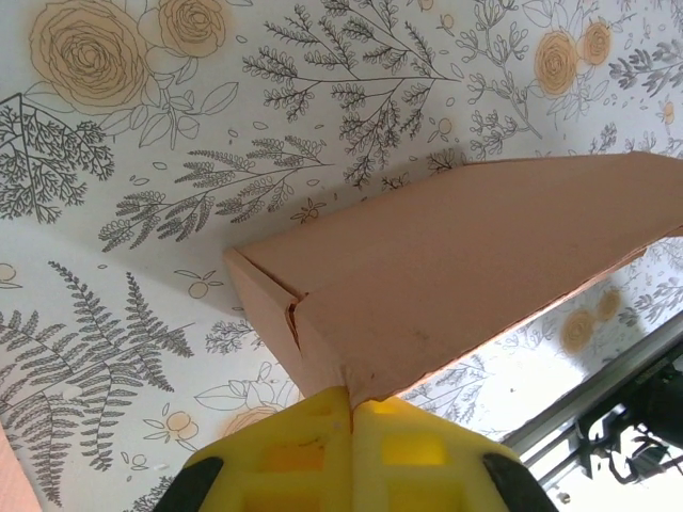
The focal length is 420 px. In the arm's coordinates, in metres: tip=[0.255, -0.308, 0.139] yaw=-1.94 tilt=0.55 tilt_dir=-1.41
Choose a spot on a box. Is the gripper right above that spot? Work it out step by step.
Box: pixel (470, 261)
Where the gripper would land: (301, 356)
Error right in the image ≈ 0.048 m
Error up in the image ≈ 0.026 m
Image right, in the arm's axes = (cos(yaw), sin(yaw)) = (cos(-1.94), sin(-1.94)) = (-0.361, -0.933)
Image up, in the arm's axes = (-sin(yaw), cos(yaw)) = (0.933, -0.361)
Move = error right × image right + error up × image up = 0.048 × (-0.361, -0.933) + 0.026 × (0.933, -0.361) = (0.007, -0.054) m
New position = tip + move = (0.255, -0.308) + (0.007, -0.054) = (0.262, -0.362) m
Length of the move = √(0.007² + (-0.054)²) = 0.054 m
Lined up (within 0.02 m)? 0.054 ≥ 0.02, so no
